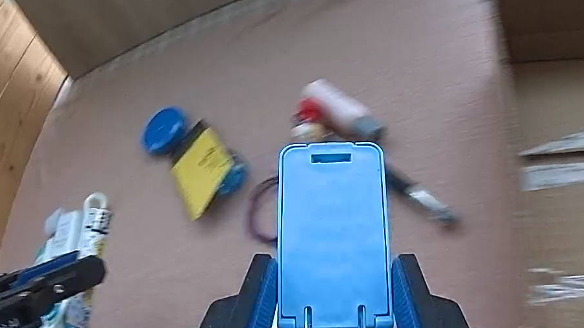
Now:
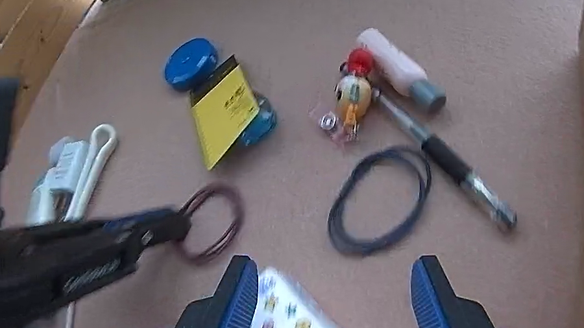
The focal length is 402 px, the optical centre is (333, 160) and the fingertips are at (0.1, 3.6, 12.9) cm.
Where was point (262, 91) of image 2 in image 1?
[234, 147]
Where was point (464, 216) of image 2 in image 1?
[412, 222]
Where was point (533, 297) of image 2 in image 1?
[482, 283]
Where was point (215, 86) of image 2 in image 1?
[189, 148]
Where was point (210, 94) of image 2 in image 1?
[186, 156]
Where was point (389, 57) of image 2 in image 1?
[334, 101]
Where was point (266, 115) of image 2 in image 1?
[238, 166]
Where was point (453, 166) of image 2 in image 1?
[399, 183]
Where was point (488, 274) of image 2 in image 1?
[440, 268]
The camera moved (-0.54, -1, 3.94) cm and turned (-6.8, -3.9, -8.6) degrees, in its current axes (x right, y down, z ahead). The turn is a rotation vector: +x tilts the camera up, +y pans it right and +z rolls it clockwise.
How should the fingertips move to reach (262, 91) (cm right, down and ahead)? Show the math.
Match in image 1: (234, 147)
Lens distortion: small
Without the rotation = (234, 147) rotated by (6.8, 3.9, 8.6) degrees = (268, 87)
Parallax in x = 268 - 262 = 6 px, too small to triangulate
Depth ~ 27.0 cm
Right of the camera = (x - centre x) * depth / focal length = (262 - 333) * 27.0 / 402 = -4.8 cm
Down from the camera = (y - centre y) * depth / focal length = (91 - 160) * 27.0 / 402 = -4.6 cm
From the fingertips = (right, down, depth) - fingertips = (-4.8, -4.6, 27.0) - (0.1, 3.6, 12.9) = (-4.9, -8.2, 14.1) cm
Between the fingers? no
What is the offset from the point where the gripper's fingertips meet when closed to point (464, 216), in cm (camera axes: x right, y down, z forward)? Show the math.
Match in image 1: (412, 222)
Lens distortion: too large to triangulate
Depth ~ 18.7 cm
Right of the camera ~ 6.4 cm
Down from the camera ~ 2.7 cm
From the fingertips = (right, down, depth) - fingertips = (6.4, 2.7, 18.7) - (0.1, 3.6, 12.9) = (6.3, -0.9, 5.8) cm
Between the fingers? no
